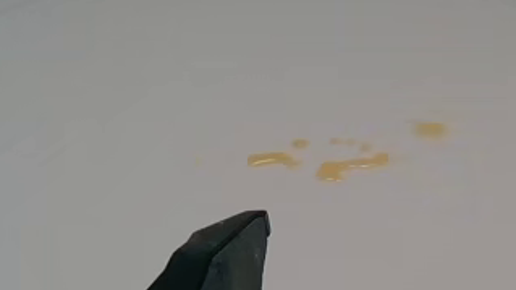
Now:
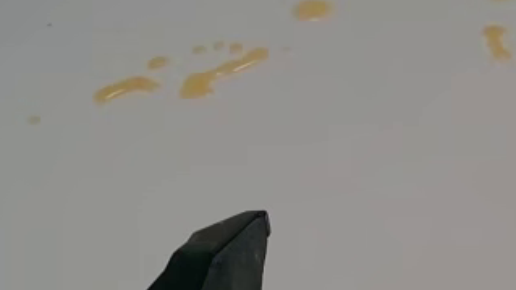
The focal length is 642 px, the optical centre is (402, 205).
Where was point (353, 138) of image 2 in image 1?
[451, 247]
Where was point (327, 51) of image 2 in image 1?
[438, 168]
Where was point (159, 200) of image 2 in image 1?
[290, 258]
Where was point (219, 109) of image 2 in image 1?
[345, 195]
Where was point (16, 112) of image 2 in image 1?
[181, 157]
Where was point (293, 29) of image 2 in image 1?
[412, 143]
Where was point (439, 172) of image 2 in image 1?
out of view
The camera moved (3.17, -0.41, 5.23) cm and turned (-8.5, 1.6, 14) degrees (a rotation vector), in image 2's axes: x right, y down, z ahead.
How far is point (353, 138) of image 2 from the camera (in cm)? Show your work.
Match in image 1: (451, 247)
Lens distortion: small
Corrected for the turn = (451, 247) rotated by (8.5, -1.6, -14) degrees = (430, 142)
Shift in x = 430 − 353 = 77 px
Pixels from centre = 430 − 402 = 28 px
Depth = (focal length × move right − pixels from centre × move ahead) / shift = (642 × 3.17 − 28 × 5.23) / 77 = (2035.14 − 146.44) / 77 = 1888.7 / 77 = 24.5 cm
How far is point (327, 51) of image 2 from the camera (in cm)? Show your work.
Match in image 1: (438, 168)
Lens distortion: small
Corrected for the turn = (438, 168) rotated by (8.5, -1.6, -14) degrees = (399, 66)
Shift in x = 399 − 327 = 72 px
Pixels from centre = 399 − 402 = -3 px
Depth = (focal length × move right − pixels from centre × move ahead) / shift = (642 × 3.17 − (-3) × 5.23) / 72 = (2035.14 − (-15.69)) / 72 = 2050.83 / 72 = 28.5 cm
